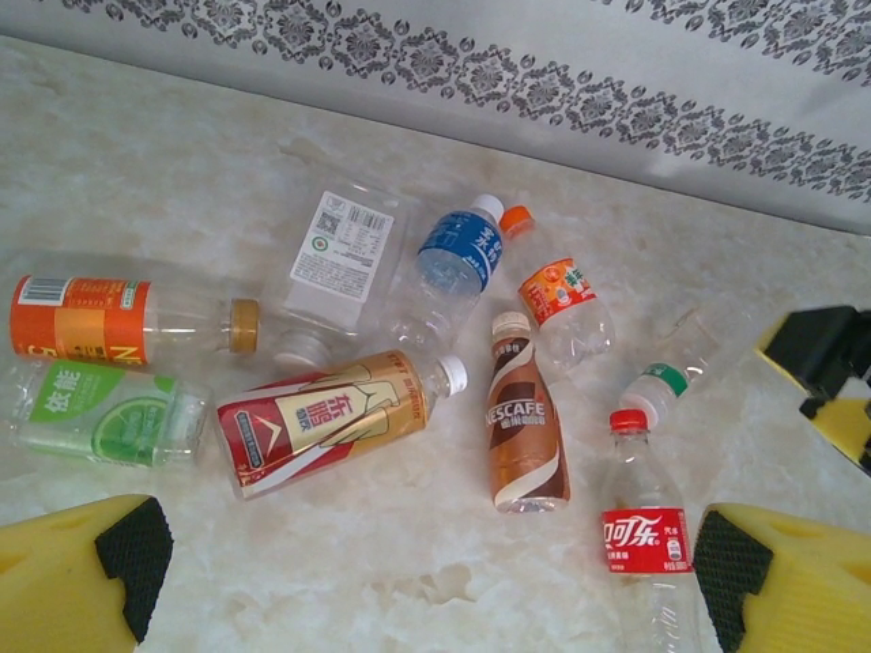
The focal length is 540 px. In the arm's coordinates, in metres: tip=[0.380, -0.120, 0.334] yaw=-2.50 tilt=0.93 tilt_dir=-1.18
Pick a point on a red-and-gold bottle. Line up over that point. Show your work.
Red-and-gold bottle: pixel (327, 422)
Where the gripper would land: (281, 562)
Offset right in the image ≈ 0.014 m
Offset up in the image ≈ 0.084 m
Image right, in the arm's axes = (cos(yaw), sin(yaw)) = (cos(-2.50), sin(-2.50)) = (-0.801, -0.598)
Image up, in the arm's axes = (-sin(yaw), cos(yaw)) = (0.598, -0.801)
Move = offset right * image right + offset up * image up = 0.014 * (-0.801, -0.598) + 0.084 * (0.598, -0.801) = (0.039, -0.076) m
New position = tip + move = (0.380, -0.120) + (0.039, -0.076) = (0.419, -0.196) m
Length of the move = sqrt(0.039^2 + (-0.076)^2) = 0.085 m
Lined up already (within 0.02 m)? 0.085 >= 0.02, so no
